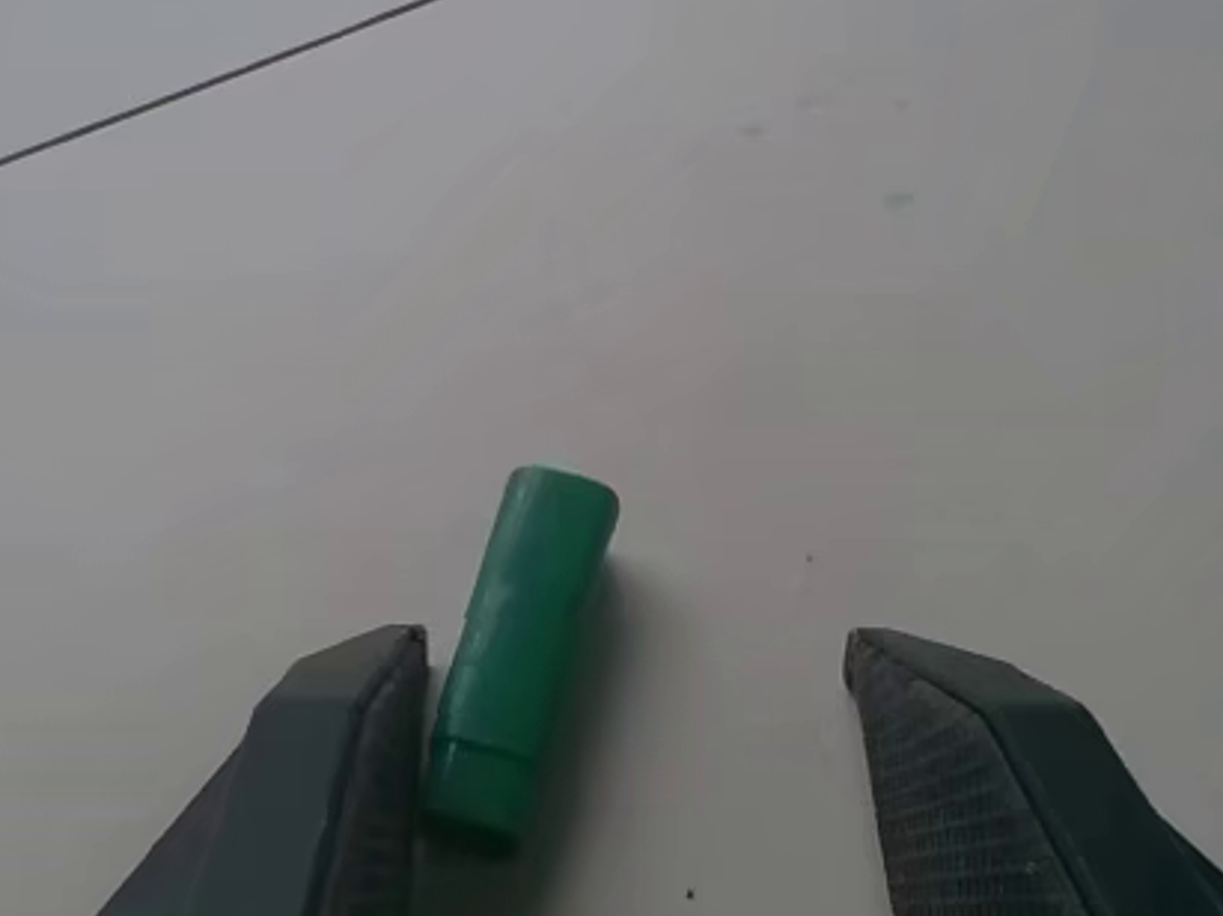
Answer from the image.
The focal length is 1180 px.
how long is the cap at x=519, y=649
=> 1.3 inches
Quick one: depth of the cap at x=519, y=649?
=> 3.8 inches
